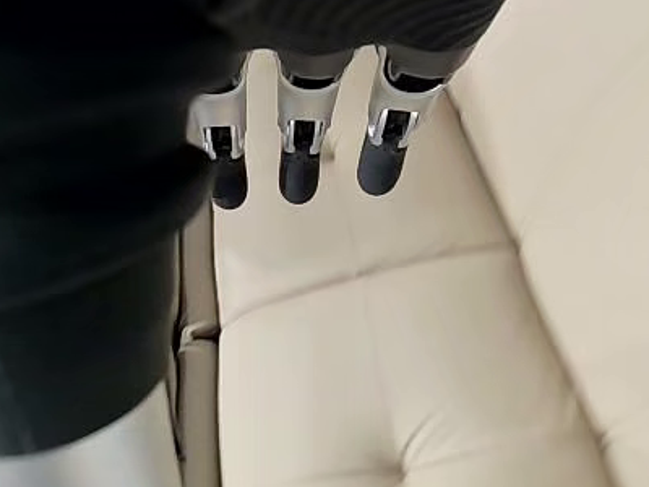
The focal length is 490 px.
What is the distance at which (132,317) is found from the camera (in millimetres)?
62

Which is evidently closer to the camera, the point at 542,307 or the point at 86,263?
the point at 86,263

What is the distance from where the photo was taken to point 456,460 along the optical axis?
501 millimetres

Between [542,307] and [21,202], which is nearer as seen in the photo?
[21,202]

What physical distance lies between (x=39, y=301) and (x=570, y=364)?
1.603 feet

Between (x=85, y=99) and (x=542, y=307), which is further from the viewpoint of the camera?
(x=542, y=307)

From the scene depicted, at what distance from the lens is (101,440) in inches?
2.49

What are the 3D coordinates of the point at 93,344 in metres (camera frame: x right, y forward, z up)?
(-0.029, 0.058, -0.013)

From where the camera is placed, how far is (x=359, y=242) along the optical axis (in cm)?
67.0

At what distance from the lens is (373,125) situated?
154mm

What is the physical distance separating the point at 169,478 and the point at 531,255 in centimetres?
49.8

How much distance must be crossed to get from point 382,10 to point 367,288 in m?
0.567

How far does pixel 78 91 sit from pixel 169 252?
0.024m

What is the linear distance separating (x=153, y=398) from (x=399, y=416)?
0.509 metres

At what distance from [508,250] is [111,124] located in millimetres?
559

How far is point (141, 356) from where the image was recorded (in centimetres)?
6.5

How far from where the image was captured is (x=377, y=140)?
16.0 centimetres

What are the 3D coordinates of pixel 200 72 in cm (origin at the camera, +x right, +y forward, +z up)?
(-1.5, 5.8, 2.1)

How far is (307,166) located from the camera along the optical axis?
7.36 inches

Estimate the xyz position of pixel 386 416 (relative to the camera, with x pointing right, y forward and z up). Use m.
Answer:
(0.065, 0.544, -0.186)

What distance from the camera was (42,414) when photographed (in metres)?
0.057
